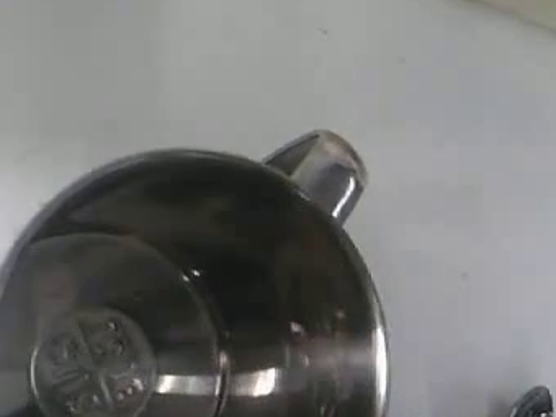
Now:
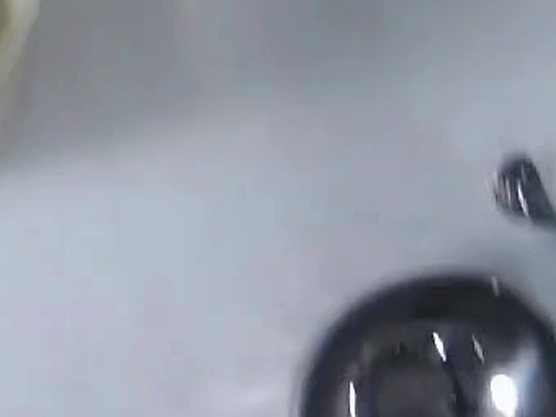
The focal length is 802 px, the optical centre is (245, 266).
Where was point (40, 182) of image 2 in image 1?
out of view
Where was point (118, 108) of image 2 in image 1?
[35, 173]
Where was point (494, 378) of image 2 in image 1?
out of view
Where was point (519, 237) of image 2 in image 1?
out of view
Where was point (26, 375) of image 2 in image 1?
out of view
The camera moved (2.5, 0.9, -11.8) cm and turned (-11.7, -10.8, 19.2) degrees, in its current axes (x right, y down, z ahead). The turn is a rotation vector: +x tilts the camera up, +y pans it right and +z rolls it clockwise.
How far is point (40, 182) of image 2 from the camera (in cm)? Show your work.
In image 1: out of view, so can't triangulate
Estimated depth: about 34.1 cm
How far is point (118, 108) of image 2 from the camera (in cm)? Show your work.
In image 1: (35, 173)
Lens distortion: small
Corrected for the turn = (35, 173) rotated by (11.7, 10.8, -19.2) degrees = (138, 61)
Shift in y = 61 - 108 = -47 px
Pixels from centre = 61 - 266 = -205 px
Depth = (focal length * move down - pixels from centre * move ahead) / shift = (802 * 0.9 - (-205) * (-11.8)) / (-47) = (721.8 - 2419) / (-47) = -1697.2 / (-47) = 36.1 cm
